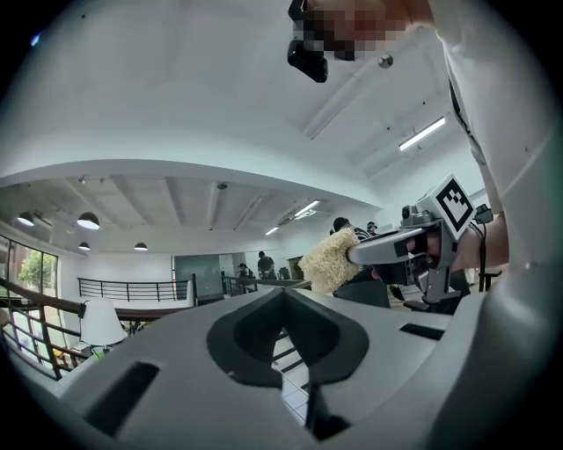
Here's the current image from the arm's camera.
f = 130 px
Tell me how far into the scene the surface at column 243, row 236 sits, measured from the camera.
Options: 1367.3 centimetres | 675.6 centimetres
675.6 centimetres
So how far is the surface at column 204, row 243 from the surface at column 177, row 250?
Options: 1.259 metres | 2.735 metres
1.259 metres
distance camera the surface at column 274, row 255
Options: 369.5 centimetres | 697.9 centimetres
697.9 centimetres
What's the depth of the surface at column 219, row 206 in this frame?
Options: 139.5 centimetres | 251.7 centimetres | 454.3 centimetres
454.3 centimetres
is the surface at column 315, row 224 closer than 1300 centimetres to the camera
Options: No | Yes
Yes
